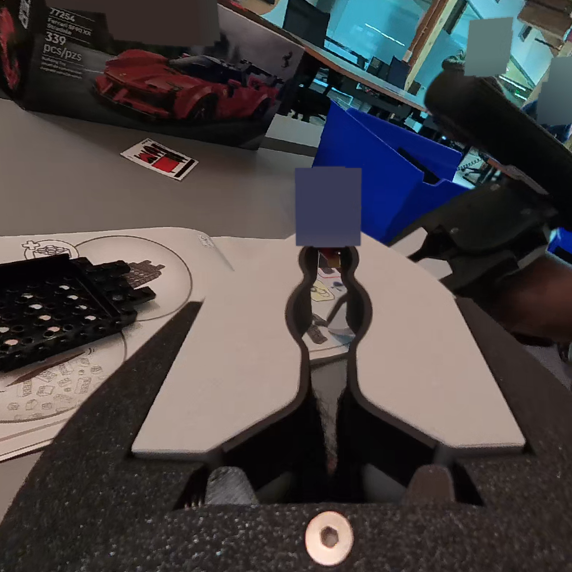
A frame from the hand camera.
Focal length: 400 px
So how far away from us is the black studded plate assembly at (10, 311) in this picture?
approximately 19.5 cm
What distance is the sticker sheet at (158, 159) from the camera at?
approximately 38.4 cm
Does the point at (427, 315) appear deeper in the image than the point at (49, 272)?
no
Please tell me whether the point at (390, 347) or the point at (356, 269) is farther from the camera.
the point at (356, 269)
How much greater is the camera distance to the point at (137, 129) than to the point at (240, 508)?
approximately 36.2 cm
